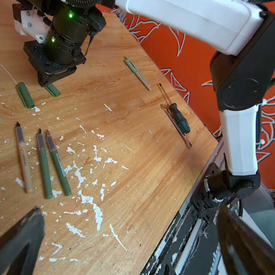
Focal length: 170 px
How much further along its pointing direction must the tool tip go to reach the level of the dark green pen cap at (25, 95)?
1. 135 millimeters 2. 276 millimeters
2. 276 millimeters
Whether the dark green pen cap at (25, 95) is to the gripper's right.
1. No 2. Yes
1. No
